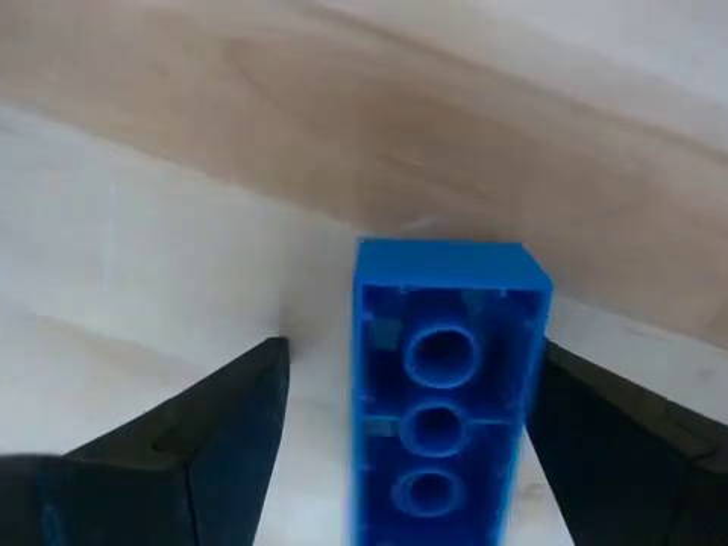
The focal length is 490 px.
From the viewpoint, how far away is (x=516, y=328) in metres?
0.084

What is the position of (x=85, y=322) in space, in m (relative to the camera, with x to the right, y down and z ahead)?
(-0.066, 0.012, 0.116)

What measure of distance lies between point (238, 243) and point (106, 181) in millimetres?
30

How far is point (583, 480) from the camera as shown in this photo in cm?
8.1

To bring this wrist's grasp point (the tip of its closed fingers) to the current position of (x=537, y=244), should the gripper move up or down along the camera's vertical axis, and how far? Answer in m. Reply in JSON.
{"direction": "up", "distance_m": 0.025}

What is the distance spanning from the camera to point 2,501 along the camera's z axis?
0.036m

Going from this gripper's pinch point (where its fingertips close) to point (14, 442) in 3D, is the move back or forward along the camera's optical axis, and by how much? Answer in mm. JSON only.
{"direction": "forward", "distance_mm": 23}

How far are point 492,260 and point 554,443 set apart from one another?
0.036 meters

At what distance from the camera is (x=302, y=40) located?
89 mm

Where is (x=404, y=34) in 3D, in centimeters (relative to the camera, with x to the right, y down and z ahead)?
(0.7, -4.3, 8.8)

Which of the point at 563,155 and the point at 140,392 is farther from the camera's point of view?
the point at 140,392

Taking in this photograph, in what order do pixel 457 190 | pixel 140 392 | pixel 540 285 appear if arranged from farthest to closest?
1. pixel 140 392
2. pixel 457 190
3. pixel 540 285

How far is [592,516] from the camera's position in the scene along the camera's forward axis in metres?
0.079

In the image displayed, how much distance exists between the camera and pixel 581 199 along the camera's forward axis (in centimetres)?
9.9

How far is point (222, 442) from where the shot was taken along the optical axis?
0.224ft

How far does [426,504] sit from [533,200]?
2.50 inches

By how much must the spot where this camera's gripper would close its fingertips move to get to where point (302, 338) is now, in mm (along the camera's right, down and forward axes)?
(-23, -4, 6)

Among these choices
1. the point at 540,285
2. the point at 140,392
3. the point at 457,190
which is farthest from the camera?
the point at 140,392

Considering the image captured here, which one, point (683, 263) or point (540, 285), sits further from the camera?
point (683, 263)

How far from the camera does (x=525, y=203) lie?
0.100 meters

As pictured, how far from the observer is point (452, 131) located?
95mm

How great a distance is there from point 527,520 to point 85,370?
124mm

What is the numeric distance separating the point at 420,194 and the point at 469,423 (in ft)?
0.147

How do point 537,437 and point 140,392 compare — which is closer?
point 537,437

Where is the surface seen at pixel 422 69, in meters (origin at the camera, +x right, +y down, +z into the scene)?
(0.011, -0.037, 0.091)

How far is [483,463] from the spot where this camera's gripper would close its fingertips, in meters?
0.026
